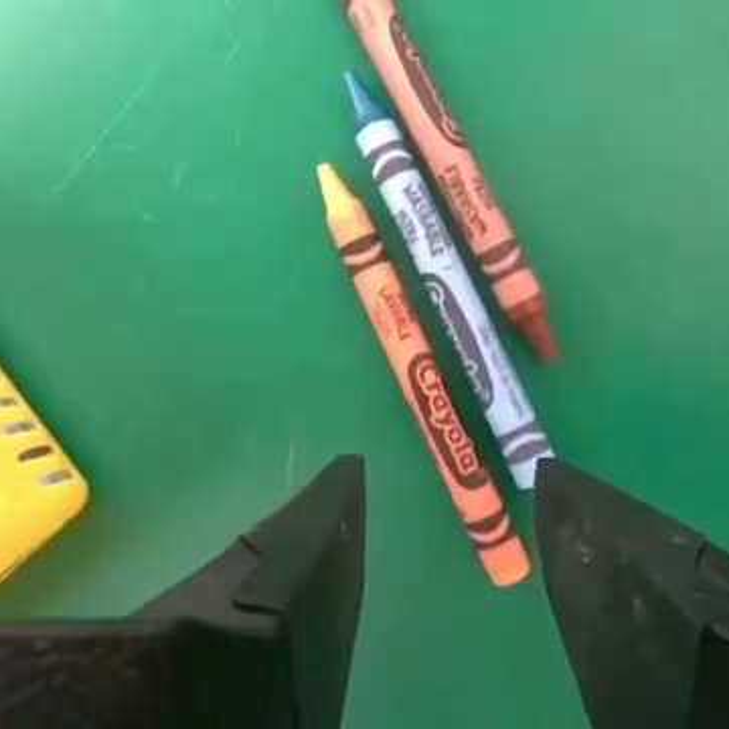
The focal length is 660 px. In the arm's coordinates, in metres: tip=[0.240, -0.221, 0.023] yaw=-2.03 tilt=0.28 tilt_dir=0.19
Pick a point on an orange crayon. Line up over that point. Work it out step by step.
Orange crayon: pixel (424, 385)
Where the gripper would land: (462, 453)
Error right in the picture ≈ -0.008 m
Error up in the picture ≈ 0.013 m
Picture right, in the arm's axes = (cos(yaw), sin(yaw)) = (cos(-2.03), sin(-2.03)) = (-0.443, -0.896)
Picture up, in the arm's axes = (-sin(yaw), cos(yaw)) = (0.896, -0.443)
Move = error right * picture right + error up * picture up = -0.008 * (-0.443, -0.896) + 0.013 * (0.896, -0.443) = (0.015, 0.001) m
New position = tip + move = (0.240, -0.221) + (0.015, 0.001) = (0.255, -0.220) m
Distance to move = sqrt(0.015^2 + 0.001^2) = 0.015 m
Already lined up (within 0.02 m)? 0.015 < 0.02, so yes
